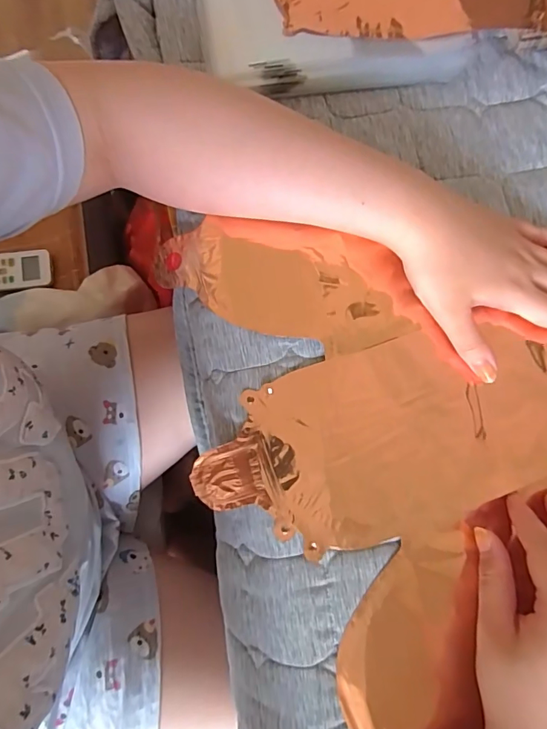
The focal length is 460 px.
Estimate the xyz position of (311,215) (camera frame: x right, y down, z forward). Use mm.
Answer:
(27, -108, 325)

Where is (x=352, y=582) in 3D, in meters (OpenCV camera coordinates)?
(0.051, 0.143, 0.308)

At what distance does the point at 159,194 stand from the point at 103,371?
9.42 inches

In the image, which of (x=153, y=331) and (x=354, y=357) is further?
(x=153, y=331)

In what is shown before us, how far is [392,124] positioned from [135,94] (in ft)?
0.69

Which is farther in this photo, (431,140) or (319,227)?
(431,140)

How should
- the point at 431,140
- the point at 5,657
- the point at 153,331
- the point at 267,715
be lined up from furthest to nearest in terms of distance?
1. the point at 153,331
2. the point at 431,140
3. the point at 267,715
4. the point at 5,657

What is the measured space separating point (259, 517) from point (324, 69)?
0.35 meters

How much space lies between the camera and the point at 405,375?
0.34m

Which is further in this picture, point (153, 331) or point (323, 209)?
point (153, 331)

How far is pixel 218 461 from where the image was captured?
0.32 m

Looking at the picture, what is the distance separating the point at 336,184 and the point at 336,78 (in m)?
0.13

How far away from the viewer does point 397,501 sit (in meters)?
0.32

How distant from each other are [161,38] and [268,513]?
0.40m

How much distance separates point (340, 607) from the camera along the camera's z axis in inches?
11.96

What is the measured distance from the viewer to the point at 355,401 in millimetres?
334

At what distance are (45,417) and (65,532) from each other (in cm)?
9.4

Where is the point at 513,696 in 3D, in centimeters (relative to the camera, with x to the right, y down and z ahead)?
(12.9, 17.9, 26.0)

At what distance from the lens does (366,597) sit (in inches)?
12.10

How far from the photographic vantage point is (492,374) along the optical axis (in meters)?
0.34

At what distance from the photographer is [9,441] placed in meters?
0.33

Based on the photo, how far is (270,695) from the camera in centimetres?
31.5

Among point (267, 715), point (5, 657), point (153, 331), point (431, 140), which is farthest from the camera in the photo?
point (153, 331)
